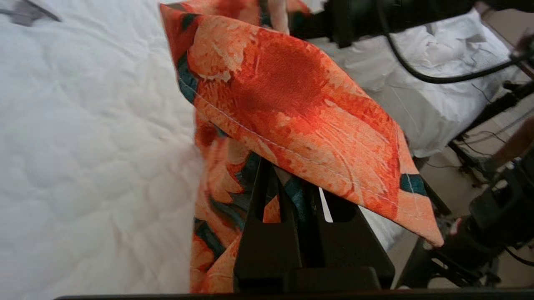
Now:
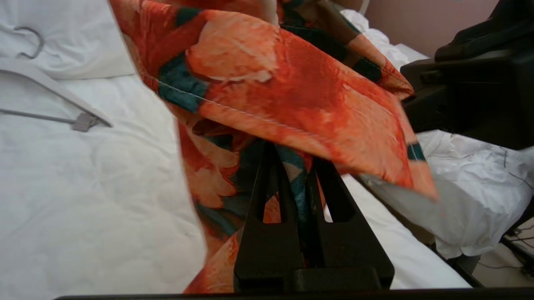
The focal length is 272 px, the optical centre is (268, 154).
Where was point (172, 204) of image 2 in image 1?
[142, 109]
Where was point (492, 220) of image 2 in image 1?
[445, 127]
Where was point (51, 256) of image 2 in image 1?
[27, 158]
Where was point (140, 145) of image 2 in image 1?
[98, 45]
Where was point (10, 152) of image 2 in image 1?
out of view
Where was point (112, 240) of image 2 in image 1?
[85, 143]
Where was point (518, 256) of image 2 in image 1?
[460, 158]
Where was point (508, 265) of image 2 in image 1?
[450, 165]
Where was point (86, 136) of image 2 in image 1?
[31, 32]
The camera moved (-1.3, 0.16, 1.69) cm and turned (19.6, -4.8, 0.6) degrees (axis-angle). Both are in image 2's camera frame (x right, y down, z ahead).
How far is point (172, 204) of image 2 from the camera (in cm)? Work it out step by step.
In image 1: (142, 109)
Lens distortion: small
Without the rotation = (142, 109) rotated by (-19.6, 4.8, -0.6) degrees = (169, 204)
Disparity in x = 169 - 172 = -3 px, too small to triangulate
Estimated depth: about 52.1 cm
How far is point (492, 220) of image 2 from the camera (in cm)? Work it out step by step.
In image 1: (445, 127)
Lens distortion: small
Without the rotation = (445, 127) rotated by (-19.6, 4.8, -0.6) degrees = (485, 221)
Disparity in x = 485 - 492 = -7 px, too small to triangulate
Estimated depth: about 91.9 cm
